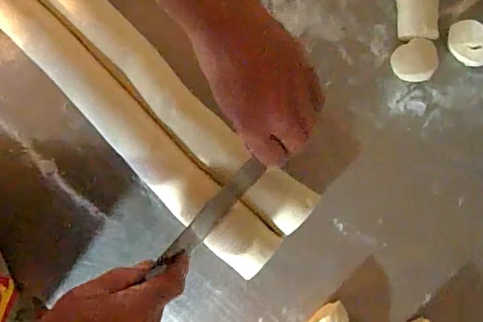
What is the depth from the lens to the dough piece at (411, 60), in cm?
49.6
